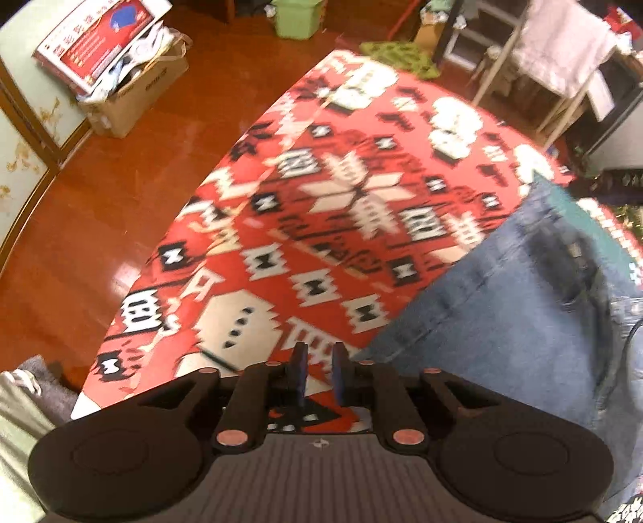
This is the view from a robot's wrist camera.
(1) How far is point (336, 70) from me, looking through this camera? (in mm) Just the number.
Solution: 337
(2) From where the camera is, is the glossy wooden floor at (80, 225) the more distant one compared to point (488, 356)?
Solution: Yes.
(3) How far is the glossy wooden floor at (80, 225) from point (246, 429)? (in mm) Just the number.
Solution: 1191
(4) At what distance from the camera does point (508, 328) appear? (in mm) Just the number.
Solution: 228
